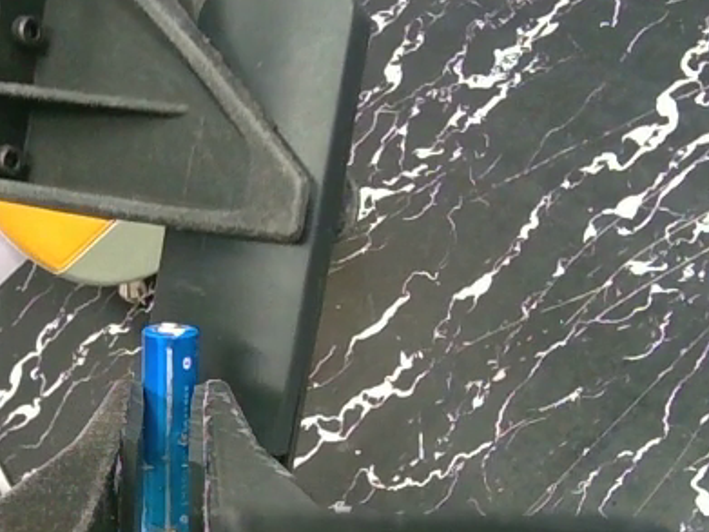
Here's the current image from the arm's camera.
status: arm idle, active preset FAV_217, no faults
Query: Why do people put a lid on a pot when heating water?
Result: A lid traps heat and steam, so the water boils faster.
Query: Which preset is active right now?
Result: The active preset is FAV_217.
Query: Find the depth of the spot at column 55, row 333. A rough figure will do.
Result: approx. 668 mm
Query: please estimate depth for the blue battery at column 171, row 360
A rough figure will do.
Result: approx. 136 mm
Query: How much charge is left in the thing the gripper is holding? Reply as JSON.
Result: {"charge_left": null, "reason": "can't tell from a photo"}
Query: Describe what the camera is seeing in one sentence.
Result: A gripper holds a blue cylinder upright between its dark jaws, with a large dark plastic part behind it and a black, white-veined marble-look surface in the background.
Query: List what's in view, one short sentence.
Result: I see a blue cylinder, dark gripper jaws, a dark plastic bracket with bolts, a partly hidden yellow and grey-green item, and a black marble-patterned surface.
Query: In three-dimensional space, how far apart are the spot at column 176, row 155 and the blue battery at column 171, row 360? A rough figure will do.
Result: approx. 46 mm
